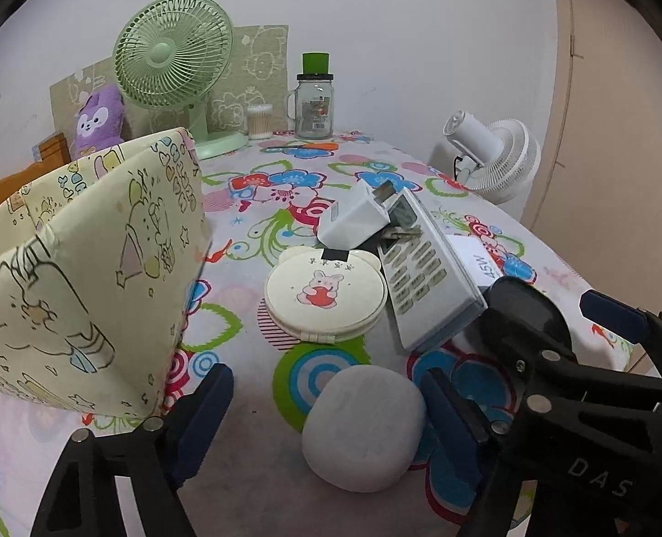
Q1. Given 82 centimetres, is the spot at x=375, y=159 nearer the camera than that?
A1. yes

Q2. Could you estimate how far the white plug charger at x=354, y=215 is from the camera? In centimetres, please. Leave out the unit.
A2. 18.4

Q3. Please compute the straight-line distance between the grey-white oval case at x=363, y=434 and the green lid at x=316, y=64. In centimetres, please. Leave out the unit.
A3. 58.0

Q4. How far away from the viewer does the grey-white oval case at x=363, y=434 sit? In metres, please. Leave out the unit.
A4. 0.088

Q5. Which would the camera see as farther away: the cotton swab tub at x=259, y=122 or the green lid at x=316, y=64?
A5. cotton swab tub

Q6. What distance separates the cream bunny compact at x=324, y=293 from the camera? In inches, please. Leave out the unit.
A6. 6.4

